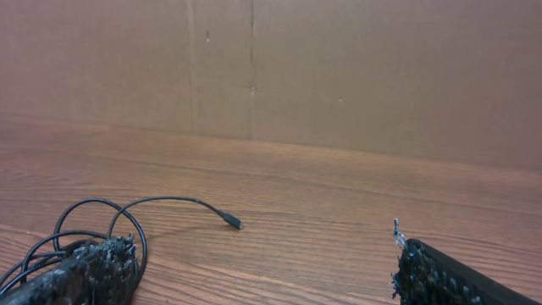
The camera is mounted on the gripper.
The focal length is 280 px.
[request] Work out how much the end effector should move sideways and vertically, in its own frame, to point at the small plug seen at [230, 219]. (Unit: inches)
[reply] 2.1 inches left; 6.8 inches down
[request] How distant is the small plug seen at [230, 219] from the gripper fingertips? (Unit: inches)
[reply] 11.7 inches
